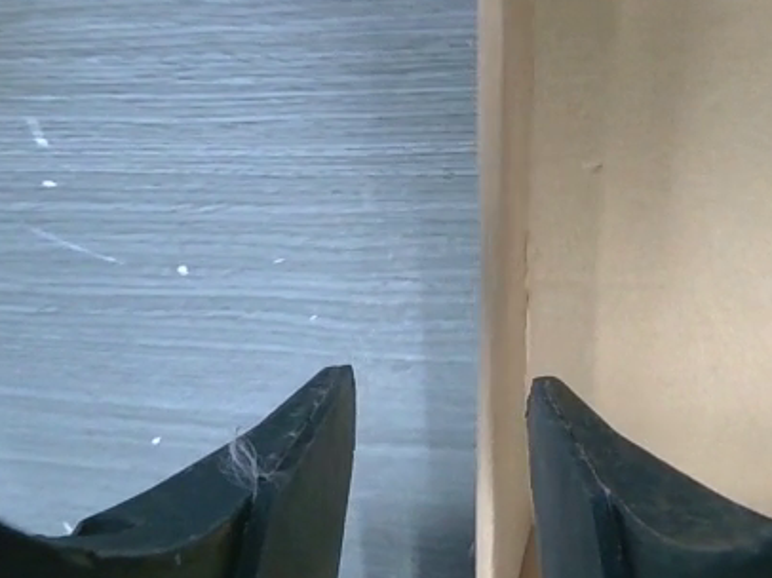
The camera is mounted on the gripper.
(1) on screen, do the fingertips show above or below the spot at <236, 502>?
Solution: above
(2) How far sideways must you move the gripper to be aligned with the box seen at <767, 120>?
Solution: 0.089 meters right
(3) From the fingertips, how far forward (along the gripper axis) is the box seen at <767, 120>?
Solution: 0.080 meters
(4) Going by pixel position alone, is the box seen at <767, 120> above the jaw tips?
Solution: yes
